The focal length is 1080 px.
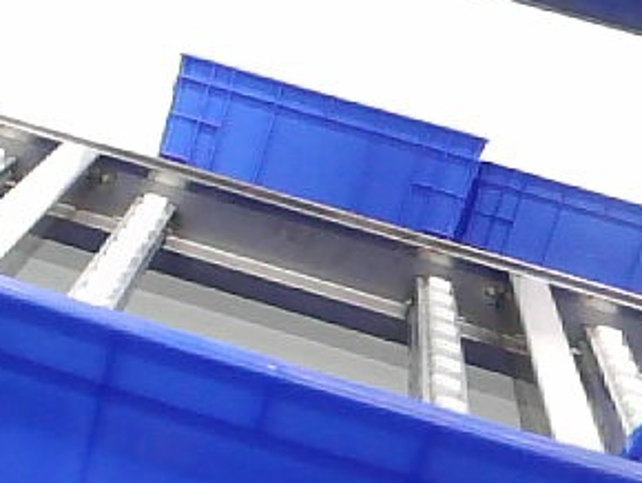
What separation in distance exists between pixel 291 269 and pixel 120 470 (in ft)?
1.846

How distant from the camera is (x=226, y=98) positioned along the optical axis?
124.2 cm

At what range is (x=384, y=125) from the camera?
123.8 centimetres

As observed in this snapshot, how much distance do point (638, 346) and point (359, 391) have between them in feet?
2.015

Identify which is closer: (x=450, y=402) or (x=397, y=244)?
(x=450, y=402)

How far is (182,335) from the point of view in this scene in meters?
0.446

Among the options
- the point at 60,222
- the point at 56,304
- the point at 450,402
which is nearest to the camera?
the point at 56,304

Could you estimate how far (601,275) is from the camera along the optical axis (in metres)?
1.443

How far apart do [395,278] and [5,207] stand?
367 mm

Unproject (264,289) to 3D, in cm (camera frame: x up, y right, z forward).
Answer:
(-4.4, -5.2, 100.0)

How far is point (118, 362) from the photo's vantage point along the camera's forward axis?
44.3 centimetres

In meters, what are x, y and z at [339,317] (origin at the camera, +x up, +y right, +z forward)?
(-0.070, 0.017, 1.001)

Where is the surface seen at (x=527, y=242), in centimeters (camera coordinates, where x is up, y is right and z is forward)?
(-0.3, 26.5, 144.1)

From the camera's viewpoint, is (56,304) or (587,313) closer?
(56,304)

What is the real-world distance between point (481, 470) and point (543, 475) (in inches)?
0.95

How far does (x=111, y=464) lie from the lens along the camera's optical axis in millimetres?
460

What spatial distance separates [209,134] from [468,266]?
0.388m

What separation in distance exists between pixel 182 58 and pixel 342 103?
0.187 m

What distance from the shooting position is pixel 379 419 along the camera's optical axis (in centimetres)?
44.3

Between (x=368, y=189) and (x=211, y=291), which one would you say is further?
(x=368, y=189)

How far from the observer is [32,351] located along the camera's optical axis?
1.461 ft

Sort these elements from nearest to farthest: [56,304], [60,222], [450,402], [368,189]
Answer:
[56,304] → [450,402] → [60,222] → [368,189]

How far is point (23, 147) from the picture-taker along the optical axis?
99.0 centimetres
